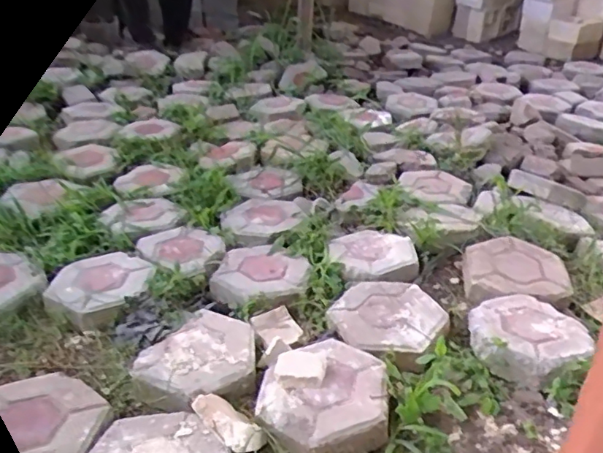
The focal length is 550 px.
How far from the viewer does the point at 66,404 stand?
788 mm

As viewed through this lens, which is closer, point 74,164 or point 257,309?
point 257,309

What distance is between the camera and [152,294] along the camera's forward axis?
1024 millimetres

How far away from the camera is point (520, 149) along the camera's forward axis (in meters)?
1.751

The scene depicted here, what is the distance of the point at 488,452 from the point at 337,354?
0.262 metres

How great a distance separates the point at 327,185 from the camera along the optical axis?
57.43 inches

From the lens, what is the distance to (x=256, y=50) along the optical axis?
2.353 metres

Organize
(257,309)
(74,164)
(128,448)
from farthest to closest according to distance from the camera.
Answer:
(74,164) → (257,309) → (128,448)

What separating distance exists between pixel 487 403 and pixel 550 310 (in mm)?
267

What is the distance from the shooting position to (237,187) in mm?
1449

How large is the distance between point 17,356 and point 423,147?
1.259 m

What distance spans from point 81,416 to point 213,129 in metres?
1.107

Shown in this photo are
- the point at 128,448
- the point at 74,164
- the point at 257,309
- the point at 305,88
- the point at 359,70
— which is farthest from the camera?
the point at 359,70

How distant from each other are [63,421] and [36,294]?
33.0cm

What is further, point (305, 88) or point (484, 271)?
point (305, 88)

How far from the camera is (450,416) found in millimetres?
835

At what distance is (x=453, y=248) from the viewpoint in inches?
48.67

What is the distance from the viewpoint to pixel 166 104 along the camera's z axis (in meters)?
1.830

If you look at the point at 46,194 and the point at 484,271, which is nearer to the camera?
the point at 484,271

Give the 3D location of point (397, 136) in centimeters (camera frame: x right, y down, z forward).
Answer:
(30.9, -28.8, 176.9)

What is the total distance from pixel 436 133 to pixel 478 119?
0.194 metres

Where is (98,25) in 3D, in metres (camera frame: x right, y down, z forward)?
(-0.771, -0.762, 2.083)

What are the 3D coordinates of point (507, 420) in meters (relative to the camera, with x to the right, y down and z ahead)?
(0.308, 0.289, 0.820)
